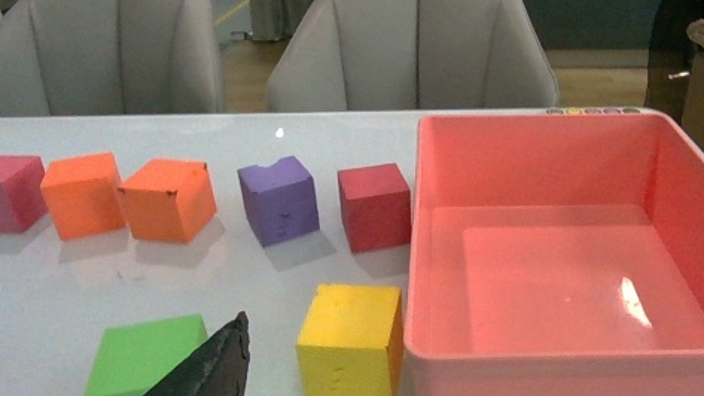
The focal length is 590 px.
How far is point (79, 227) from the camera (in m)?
0.593
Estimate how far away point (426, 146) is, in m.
0.562
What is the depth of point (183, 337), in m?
0.382
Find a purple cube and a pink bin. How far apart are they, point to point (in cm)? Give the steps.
Purple cube: pixel (280, 206), depth ≈ 56.5 cm
Pink bin: pixel (591, 265), depth ≈ 53.8 cm
Offset across the image ≈ 29.4 cm
Depth offset = 56.5 − 53.8 = 2.7 cm
Straight-line distance = √(offset across the image² + depth offset²) = √(29.4² + 2.7²) = 29.5 cm
